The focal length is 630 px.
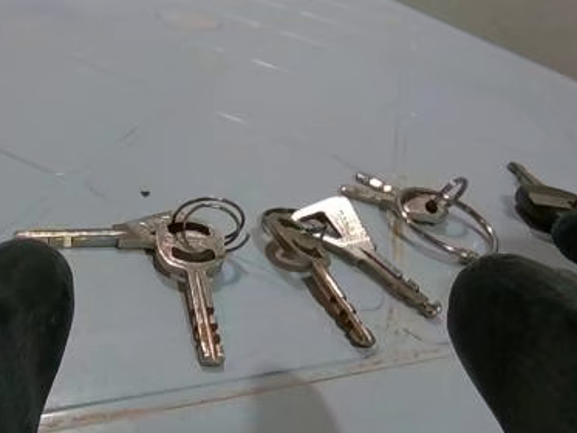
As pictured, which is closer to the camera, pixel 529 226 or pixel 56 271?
pixel 56 271

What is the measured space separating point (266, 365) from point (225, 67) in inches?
9.83

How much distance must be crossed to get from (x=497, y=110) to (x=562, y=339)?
37.5 centimetres

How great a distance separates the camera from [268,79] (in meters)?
0.37

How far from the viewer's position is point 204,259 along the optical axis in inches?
7.16

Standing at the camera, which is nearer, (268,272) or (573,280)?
(573,280)

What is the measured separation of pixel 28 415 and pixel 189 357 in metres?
0.07

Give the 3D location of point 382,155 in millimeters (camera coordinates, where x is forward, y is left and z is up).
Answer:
(307, -44, 29)

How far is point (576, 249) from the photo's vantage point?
0.769ft

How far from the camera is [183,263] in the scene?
0.17 metres

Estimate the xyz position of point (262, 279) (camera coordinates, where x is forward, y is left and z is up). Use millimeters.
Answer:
(186, 8, -18)

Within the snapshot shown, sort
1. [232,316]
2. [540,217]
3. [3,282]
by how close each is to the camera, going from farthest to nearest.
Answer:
[540,217]
[232,316]
[3,282]

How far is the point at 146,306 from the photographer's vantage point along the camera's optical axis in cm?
16.0

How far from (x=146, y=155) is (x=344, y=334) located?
0.11 meters

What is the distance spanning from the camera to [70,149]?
0.758 feet

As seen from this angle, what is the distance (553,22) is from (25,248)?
95.7 cm

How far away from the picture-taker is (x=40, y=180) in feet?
0.67

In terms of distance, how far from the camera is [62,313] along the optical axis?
92 mm

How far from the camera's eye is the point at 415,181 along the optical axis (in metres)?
0.29

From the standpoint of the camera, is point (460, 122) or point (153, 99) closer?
point (153, 99)

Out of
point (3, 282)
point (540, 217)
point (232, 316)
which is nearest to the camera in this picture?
point (3, 282)

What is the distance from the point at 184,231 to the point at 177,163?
2.40 inches

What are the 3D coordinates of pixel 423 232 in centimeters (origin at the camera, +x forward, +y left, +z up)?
(24.0, -4.9, -0.6)
